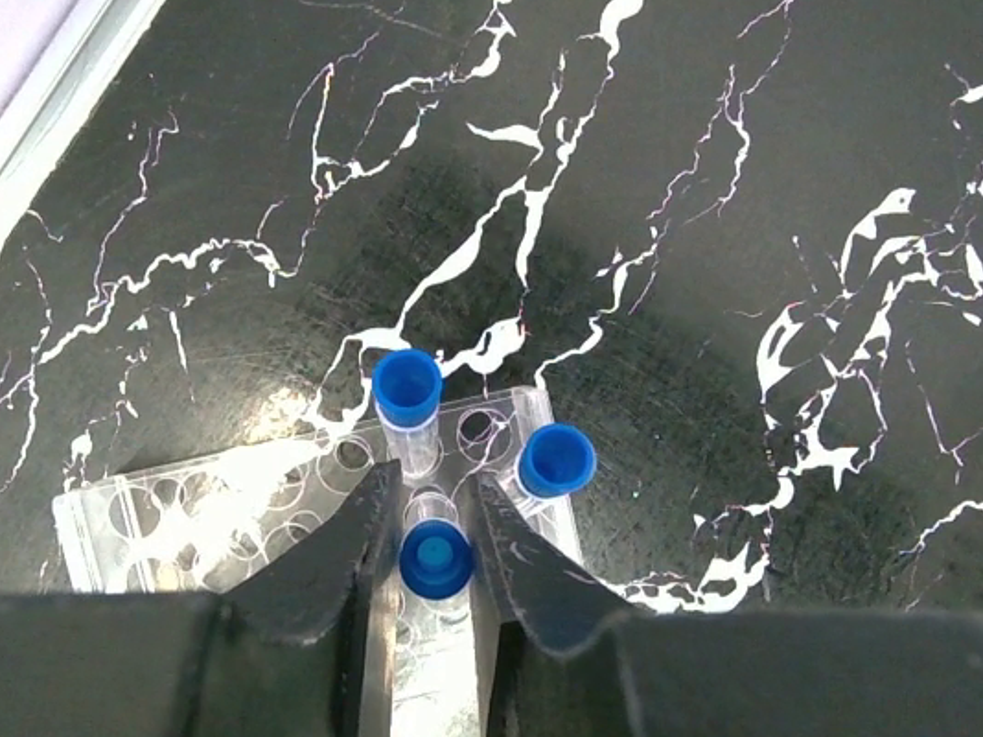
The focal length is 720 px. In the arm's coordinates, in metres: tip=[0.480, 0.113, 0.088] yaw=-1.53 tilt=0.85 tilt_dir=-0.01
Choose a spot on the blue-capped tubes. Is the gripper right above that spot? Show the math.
Blue-capped tubes: at (409, 391)
Where the gripper would land: (438, 488)
Offset right in the image ≈ -0.006 m
Offset up in the image ≈ 0.020 m
Image right, in the arm's axes = (cos(yaw), sin(yaw)) = (cos(-1.53), sin(-1.53)) = (0.041, -0.999)
Image up, in the arm's axes = (-sin(yaw), cos(yaw)) = (0.999, 0.041)
Move = offset right × image right + offset up × image up = -0.006 × (0.041, -0.999) + 0.020 × (0.999, 0.041) = (0.020, 0.007) m
New position = tip + move = (0.480, 0.113) + (0.020, 0.007) = (0.500, 0.120) m
Length of the move = √(0.020² + 0.007²) = 0.021 m
Lined up (within 0.02 m)? 0.021 ≥ 0.02, so no
